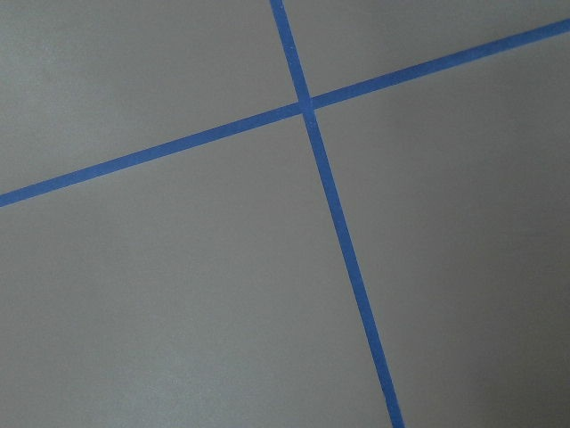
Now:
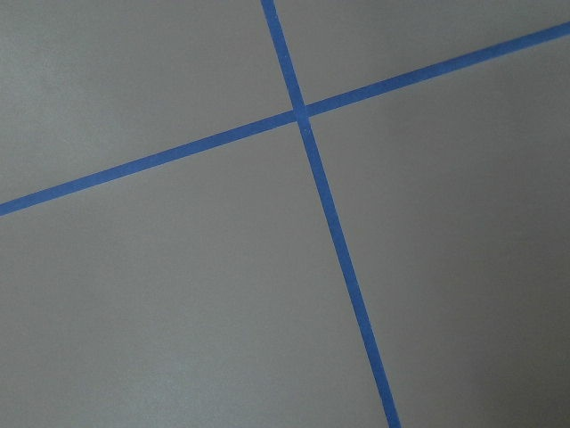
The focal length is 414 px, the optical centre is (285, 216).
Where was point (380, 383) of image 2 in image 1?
[383, 380]
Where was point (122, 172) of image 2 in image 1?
[123, 164]
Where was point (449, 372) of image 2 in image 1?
[453, 369]
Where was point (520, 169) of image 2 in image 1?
[528, 165]
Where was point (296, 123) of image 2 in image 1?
[301, 115]
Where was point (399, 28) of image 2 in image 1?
[407, 19]
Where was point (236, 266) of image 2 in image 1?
[239, 260]
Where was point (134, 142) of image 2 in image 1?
[136, 133]
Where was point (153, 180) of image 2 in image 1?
[155, 172]
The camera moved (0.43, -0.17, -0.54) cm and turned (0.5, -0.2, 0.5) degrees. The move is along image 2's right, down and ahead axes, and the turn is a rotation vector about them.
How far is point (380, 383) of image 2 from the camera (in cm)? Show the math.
In image 1: (383, 380)
Lens distortion: small
Corrected for the turn = (383, 380) rotated by (-0.5, 0.2, -0.5) degrees = (386, 383)
Parallax in x = 386 - 380 = 6 px, too small to triangulate
Depth by eye: about 35.7 cm
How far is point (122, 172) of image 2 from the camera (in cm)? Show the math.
In image 1: (123, 164)
Lens distortion: small
Corrected for the turn = (123, 164) rotated by (-0.5, 0.2, -0.5) degrees = (124, 169)
Parallax in y = 169 - 172 = -3 px, too small to triangulate
Depth by eye: about 35.7 cm
